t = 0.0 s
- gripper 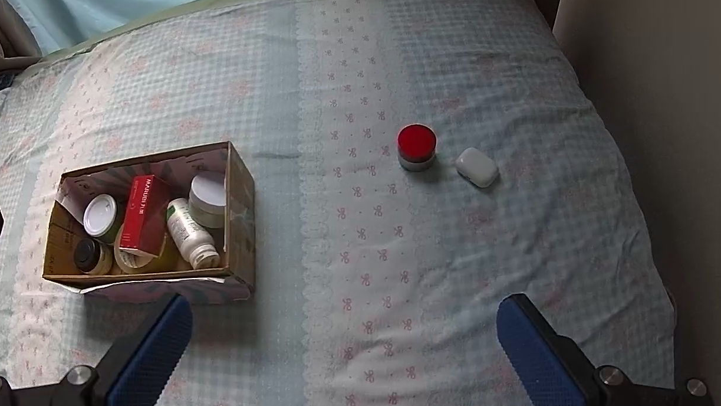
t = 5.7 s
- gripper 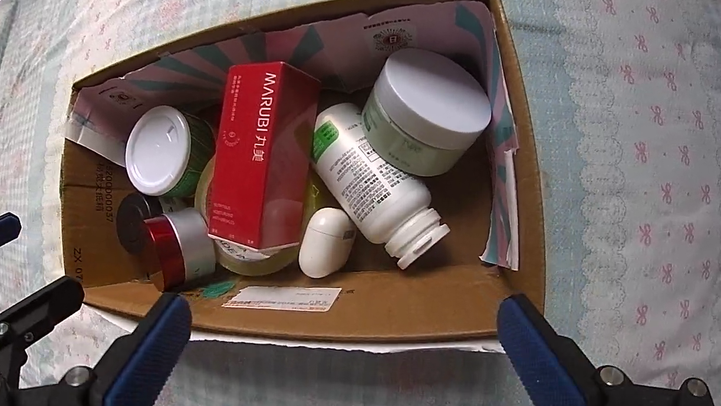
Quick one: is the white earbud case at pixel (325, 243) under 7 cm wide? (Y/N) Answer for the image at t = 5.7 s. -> Y
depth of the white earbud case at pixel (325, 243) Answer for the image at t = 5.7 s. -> Roughly 21.1 cm.
